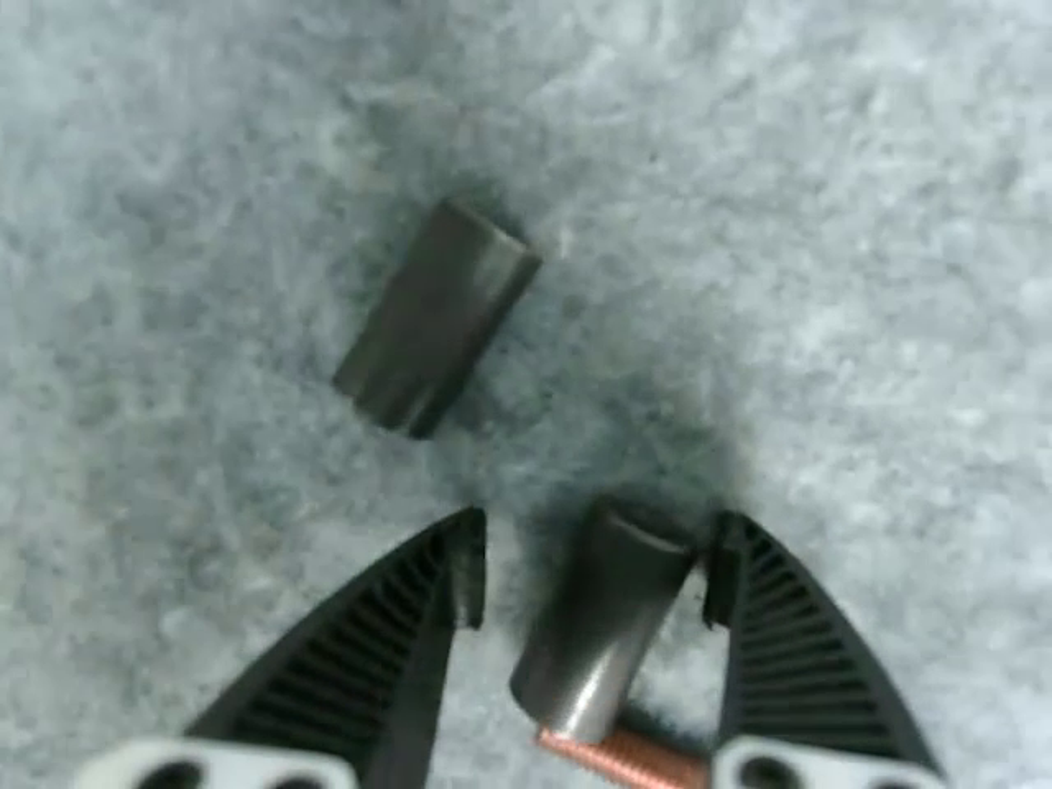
Let me know the length of the dark sleeve. Measure in centimeters. Round it. Leave out the unit.

3

What's the z-distance of the dark sleeve from the camera in centimeters? Round it. Leave out the unit.

11

Is the dark sleeve small enough across to fit a 3 cm opening? (Y/N)

Y.

